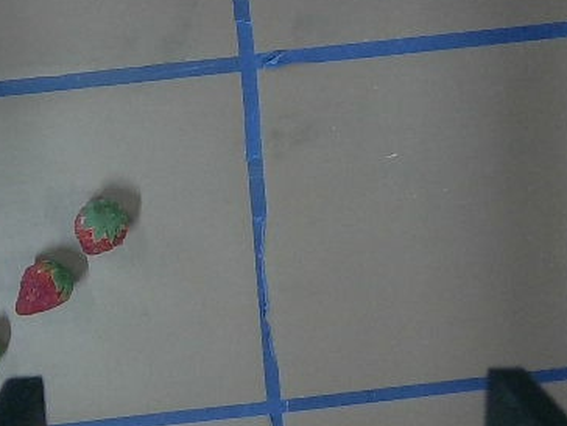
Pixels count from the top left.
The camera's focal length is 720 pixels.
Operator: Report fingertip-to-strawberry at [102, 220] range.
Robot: 30 centimeters
